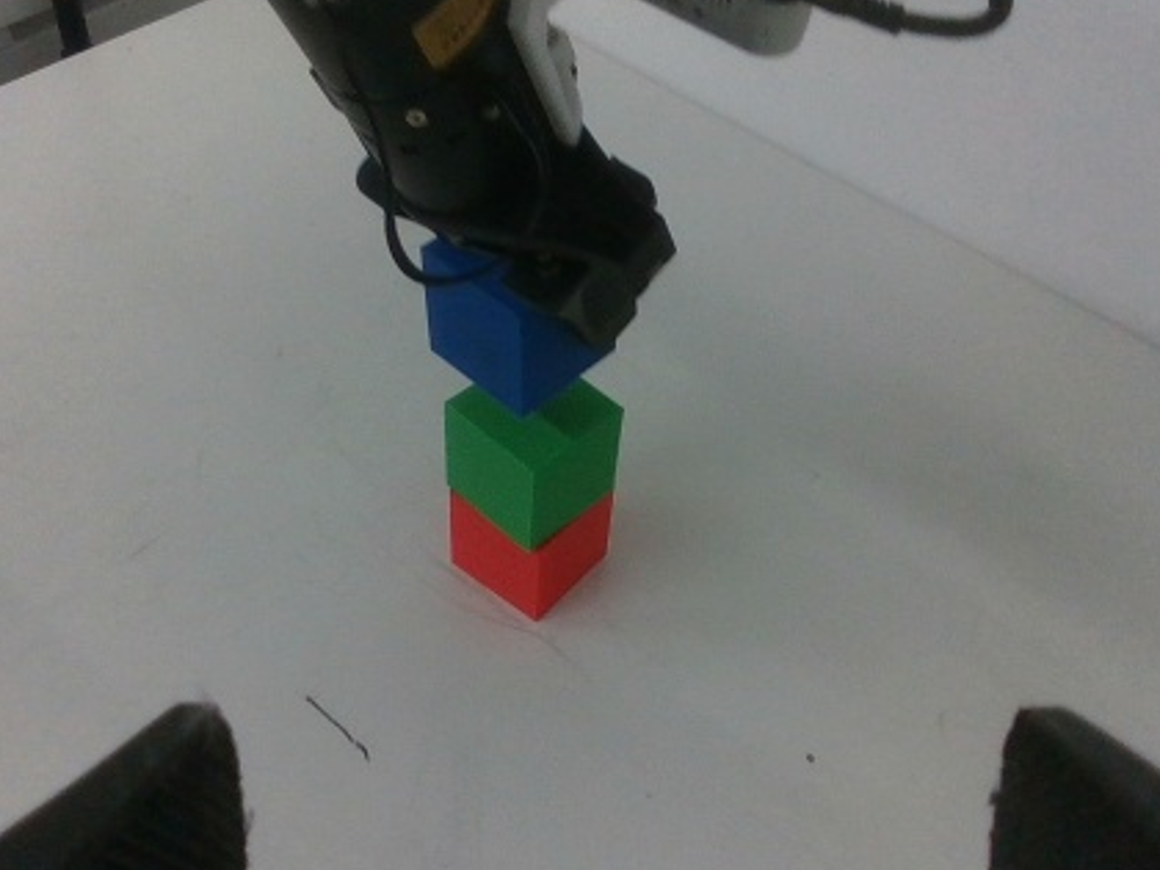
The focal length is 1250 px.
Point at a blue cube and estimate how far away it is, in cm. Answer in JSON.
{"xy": [498, 341], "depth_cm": 43.0}
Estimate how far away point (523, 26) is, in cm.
33.1
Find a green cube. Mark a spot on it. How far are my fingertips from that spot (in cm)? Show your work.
Where the fingertips would meet: pixel (628, 786), depth ≈ 11.9 cm
Green cube: pixel (531, 465), depth ≈ 47.0 cm
Forward = object depth - fingertip depth = 47.0 - 11.9 = 35.1 cm
Right of the fingertips ≈ -1.7 cm
Down from the fingertips ≈ -2.7 cm
Straight-line distance = √(forward² + right² + down²) = √(35.1² + (-1.7)² + (-2.7)²) = 35.2 cm
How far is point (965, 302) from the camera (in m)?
0.692
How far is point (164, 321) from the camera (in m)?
0.649
